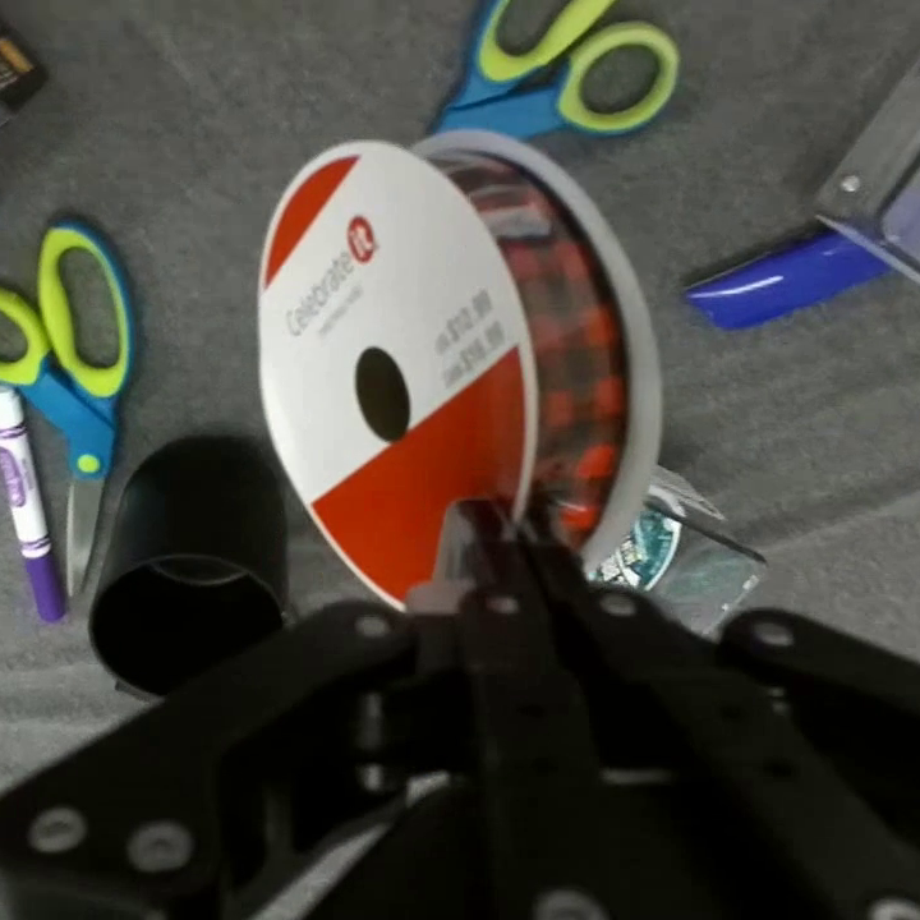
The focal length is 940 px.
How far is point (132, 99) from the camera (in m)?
0.378
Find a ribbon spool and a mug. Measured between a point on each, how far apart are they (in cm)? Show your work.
Ribbon spool: at (396, 345), depth ~ 18.5 cm
Mug: at (197, 513), depth ~ 41.2 cm
Offset across the image ~ 8.7 cm
Depth offset = 41.2 - 18.5 = 22.7 cm
Distance = sqrt(offset across the image**2 + depth offset**2) = sqrt(8.7**2 + 22.7**2) = 24.3 cm
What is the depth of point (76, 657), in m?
0.538
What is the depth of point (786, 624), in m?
0.121
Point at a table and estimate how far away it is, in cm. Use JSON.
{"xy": [906, 513], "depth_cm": 51.2}
